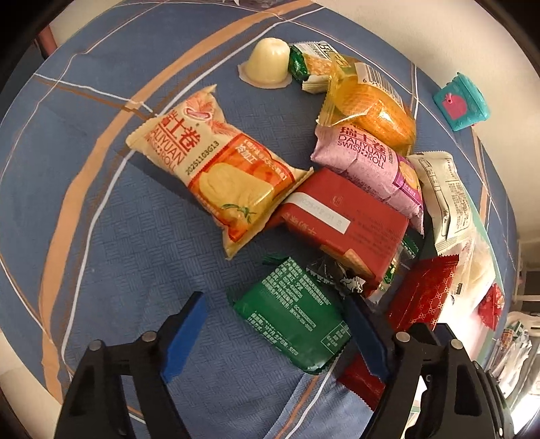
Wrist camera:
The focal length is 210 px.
The direct distance between the tabletop near (101, 236) and the spot at (330, 324) works out to 16 cm.
Seen from the camera, of the spot at (196, 214) and the spot at (396, 351) the further one is the spot at (196, 214).
The tabletop near (101, 236) has a depth from the camera of 11 cm.
